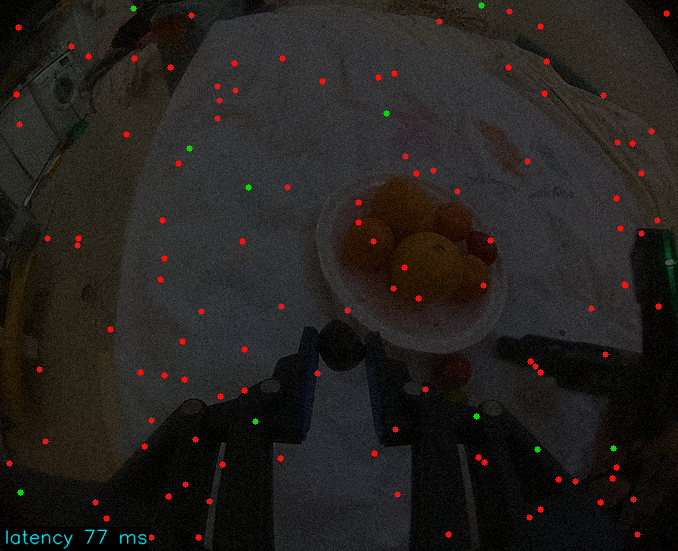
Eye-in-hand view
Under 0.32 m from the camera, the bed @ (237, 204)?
yes

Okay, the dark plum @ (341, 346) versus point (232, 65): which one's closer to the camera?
dark plum @ (341, 346)

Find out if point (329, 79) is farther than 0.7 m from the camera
no

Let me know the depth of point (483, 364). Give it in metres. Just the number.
0.210

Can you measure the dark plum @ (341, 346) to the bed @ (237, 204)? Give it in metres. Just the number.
0.177

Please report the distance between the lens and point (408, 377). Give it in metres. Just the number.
0.087

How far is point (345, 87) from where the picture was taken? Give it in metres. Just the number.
0.354

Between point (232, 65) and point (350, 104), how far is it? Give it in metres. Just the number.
0.204

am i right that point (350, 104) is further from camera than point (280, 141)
yes

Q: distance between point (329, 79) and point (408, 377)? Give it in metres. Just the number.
0.458

